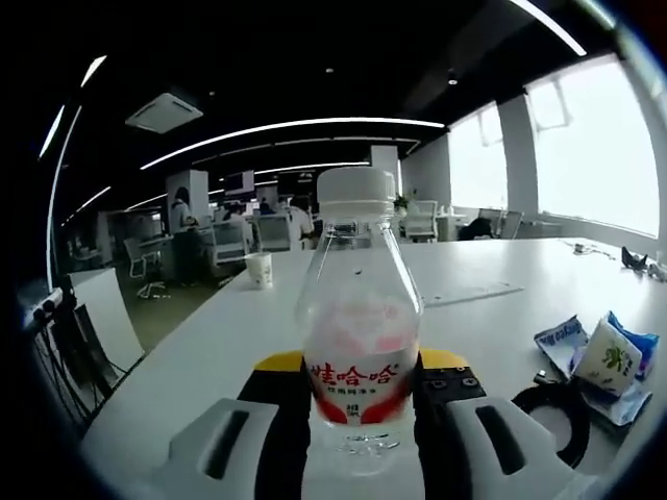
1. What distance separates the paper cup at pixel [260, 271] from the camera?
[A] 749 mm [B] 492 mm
[B]
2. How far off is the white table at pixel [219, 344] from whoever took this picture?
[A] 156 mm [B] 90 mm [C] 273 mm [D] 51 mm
[C]
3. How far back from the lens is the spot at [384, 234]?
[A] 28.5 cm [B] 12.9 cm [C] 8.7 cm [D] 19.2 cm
[C]
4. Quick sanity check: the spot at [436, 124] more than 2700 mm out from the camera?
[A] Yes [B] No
[A]
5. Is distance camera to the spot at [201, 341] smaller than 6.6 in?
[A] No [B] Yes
[A]
